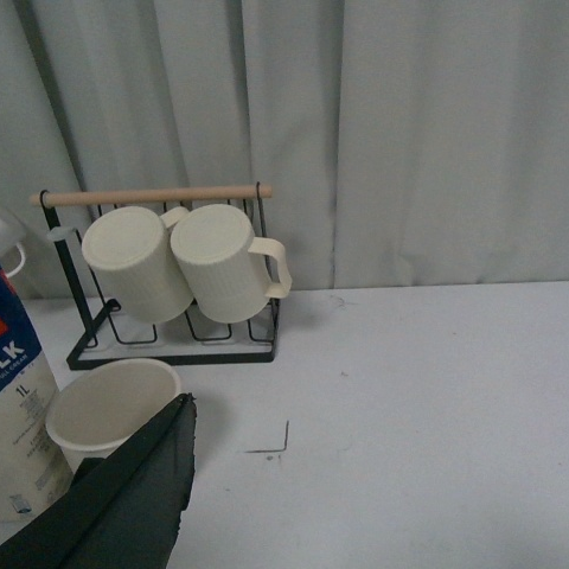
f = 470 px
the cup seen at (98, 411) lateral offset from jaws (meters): 0.200 to the left
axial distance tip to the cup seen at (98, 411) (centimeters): 20.9
